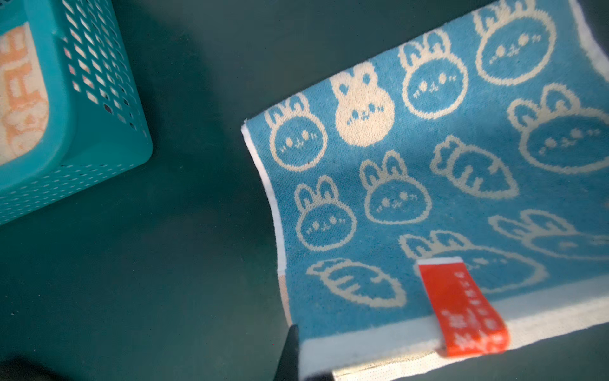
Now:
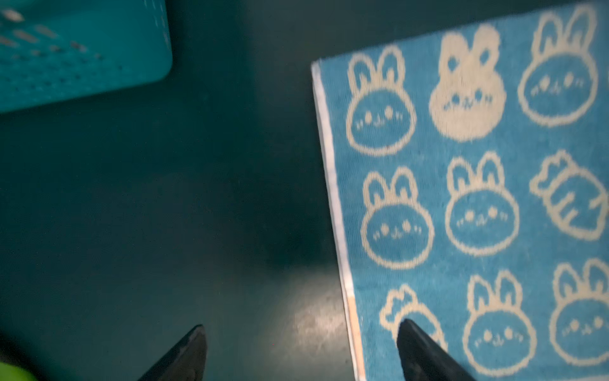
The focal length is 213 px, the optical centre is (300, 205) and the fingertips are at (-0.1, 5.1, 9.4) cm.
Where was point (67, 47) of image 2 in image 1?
[78, 167]
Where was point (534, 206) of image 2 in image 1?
[440, 183]
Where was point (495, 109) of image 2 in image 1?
[388, 115]
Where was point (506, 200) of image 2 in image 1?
[412, 184]
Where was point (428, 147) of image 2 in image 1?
[340, 156]
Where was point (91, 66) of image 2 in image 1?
[95, 170]
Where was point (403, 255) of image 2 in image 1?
[332, 240]
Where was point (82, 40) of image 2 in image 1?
[88, 161]
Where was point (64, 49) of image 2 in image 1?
[76, 169]
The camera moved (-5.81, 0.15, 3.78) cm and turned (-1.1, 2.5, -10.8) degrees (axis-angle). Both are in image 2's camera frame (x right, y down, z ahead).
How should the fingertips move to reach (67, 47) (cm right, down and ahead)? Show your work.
Match in image 1: (78, 167)
Lens distortion: small, but non-square pixels can throw off triangulation
Depth: about 11.3 cm
Right of the camera: about -12.3 cm
Down from the camera: about -7.9 cm
From the fingertips = (right, down, depth) - fingertips = (-12.3, -7.9, 11.3) - (-0.1, 5.1, 9.4) = (-12.2, -13.0, 1.9) cm
Between the fingers? no
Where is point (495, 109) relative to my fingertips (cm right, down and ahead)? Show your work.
Match in image 1: (388, 115)
Lens distortion: small
Without the rotation = (388, 115) rotated by (1.1, -2.5, 10.8) degrees = (393, 129)
Shift in x = 393 - 495 = -102 px
Pixels from centre = 393 - 300 = 93 px
Depth = (focal length * move right - pixels from centre * move ahead) / shift = (213 * (-5.81) - 93 * 3.78) / (-102) = (-1237.53 - 351.54) / (-102) = -1589.07 / (-102) = 15.6 cm
Right of the camera: about 14.3 cm
Down from the camera: about -6.6 cm
From the fingertips = (right, down, depth) - fingertips = (14.3, -6.6, 15.6) - (-0.1, 5.1, 9.4) = (14.4, -11.7, 6.2) cm
Between the fingers? no
